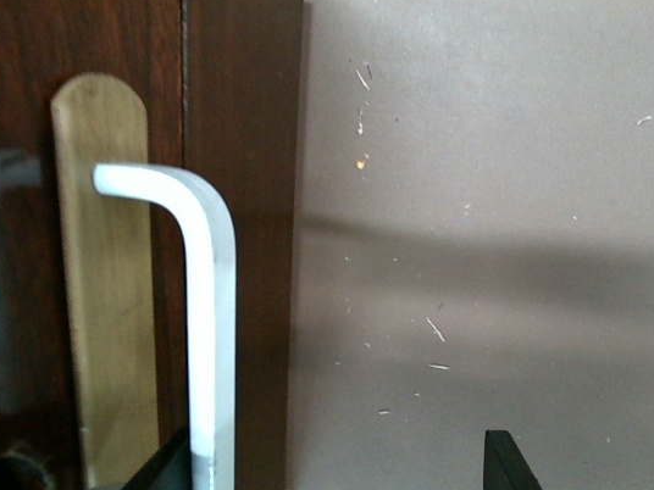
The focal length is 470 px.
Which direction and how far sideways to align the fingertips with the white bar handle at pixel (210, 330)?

0.033 m to the left.

